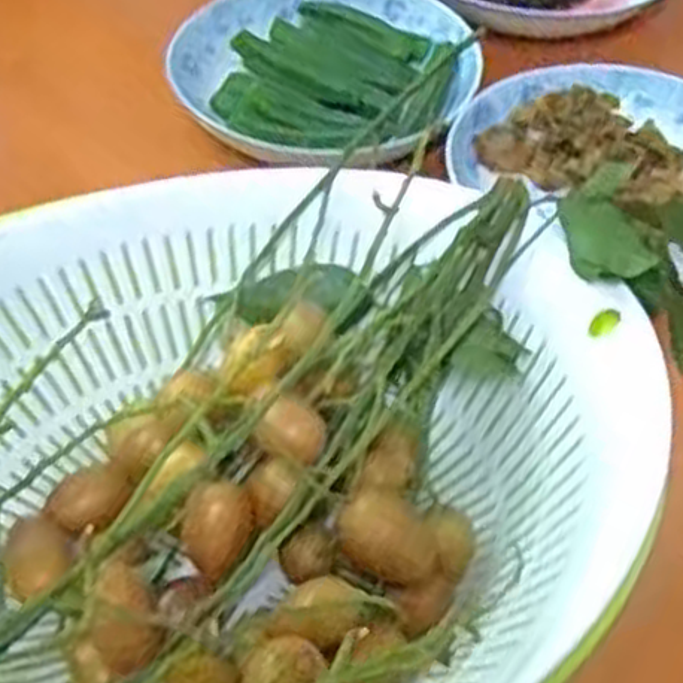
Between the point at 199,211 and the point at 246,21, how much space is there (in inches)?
10.44

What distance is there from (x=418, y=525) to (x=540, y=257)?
0.355 feet

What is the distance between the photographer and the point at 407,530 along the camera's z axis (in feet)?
1.20

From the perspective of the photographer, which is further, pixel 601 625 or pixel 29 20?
pixel 29 20

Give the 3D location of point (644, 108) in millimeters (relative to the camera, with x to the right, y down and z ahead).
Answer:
(173, -133, 600)

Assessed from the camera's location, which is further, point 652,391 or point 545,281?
point 545,281

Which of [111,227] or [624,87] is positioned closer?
[111,227]

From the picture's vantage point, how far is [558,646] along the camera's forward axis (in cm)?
29.8

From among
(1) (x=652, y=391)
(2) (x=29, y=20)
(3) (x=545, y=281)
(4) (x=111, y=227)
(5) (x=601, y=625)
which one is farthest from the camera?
(2) (x=29, y=20)

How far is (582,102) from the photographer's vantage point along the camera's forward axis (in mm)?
583

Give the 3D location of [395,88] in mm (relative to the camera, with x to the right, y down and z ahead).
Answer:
(31, -144, 607)

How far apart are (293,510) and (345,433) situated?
31mm

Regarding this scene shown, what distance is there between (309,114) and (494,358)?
0.23 m

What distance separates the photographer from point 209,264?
44.5 centimetres

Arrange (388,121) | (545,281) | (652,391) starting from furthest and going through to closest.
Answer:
(388,121)
(545,281)
(652,391)

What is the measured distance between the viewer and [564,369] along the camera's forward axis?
0.38m

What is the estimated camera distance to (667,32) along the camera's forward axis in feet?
2.42

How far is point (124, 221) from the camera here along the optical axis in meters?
0.44

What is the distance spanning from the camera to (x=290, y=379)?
0.39 metres

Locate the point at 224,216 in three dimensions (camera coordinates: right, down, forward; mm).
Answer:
(-47, -51, 444)

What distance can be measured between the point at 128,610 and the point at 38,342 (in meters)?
0.12

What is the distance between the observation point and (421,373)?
40.5cm

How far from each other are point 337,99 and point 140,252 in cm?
19.6
